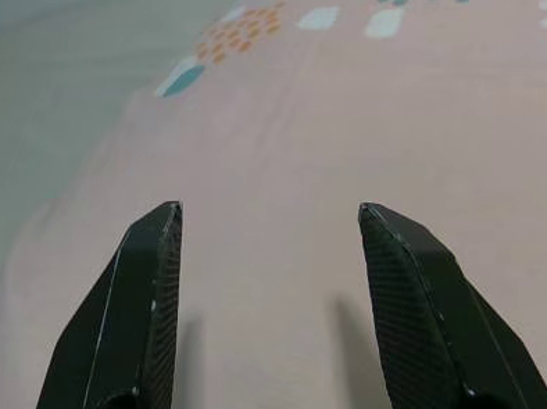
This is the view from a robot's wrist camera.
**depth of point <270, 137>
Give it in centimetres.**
Roughly 22.7 centimetres.

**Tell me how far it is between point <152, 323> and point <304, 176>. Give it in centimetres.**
Roughly 13.5 centimetres.

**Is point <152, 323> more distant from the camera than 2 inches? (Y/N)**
Y.

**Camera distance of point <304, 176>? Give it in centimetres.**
Roughly 20.7 centimetres.

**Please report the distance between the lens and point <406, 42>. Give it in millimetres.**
Roughly 246 millimetres.

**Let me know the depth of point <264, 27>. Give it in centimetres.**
Roughly 29.5 centimetres.

